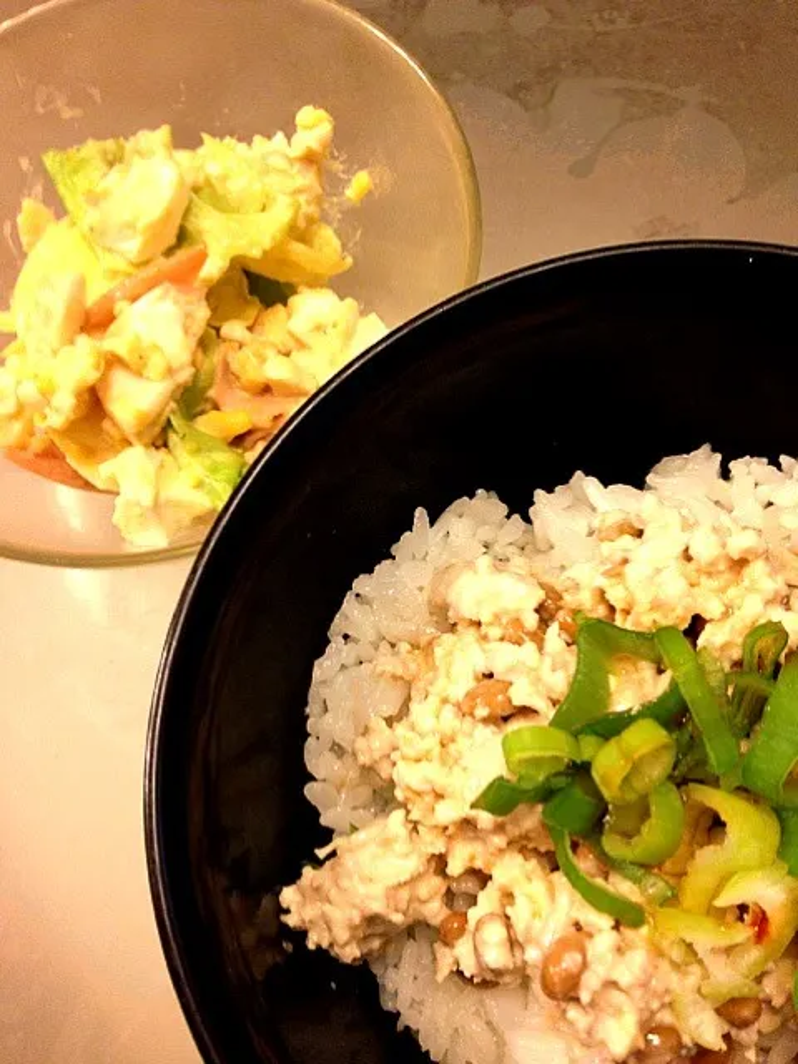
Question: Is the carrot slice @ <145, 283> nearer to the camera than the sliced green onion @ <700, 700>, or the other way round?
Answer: That would be the sliced green onion.

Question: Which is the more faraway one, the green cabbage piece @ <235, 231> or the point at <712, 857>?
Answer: Looks like the green cabbage piece @ <235, 231>.

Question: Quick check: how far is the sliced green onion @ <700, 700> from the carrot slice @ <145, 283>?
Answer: About 13.2 centimeters.

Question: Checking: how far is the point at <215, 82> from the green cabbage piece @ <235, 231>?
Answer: Straight line: 4.7 centimeters.

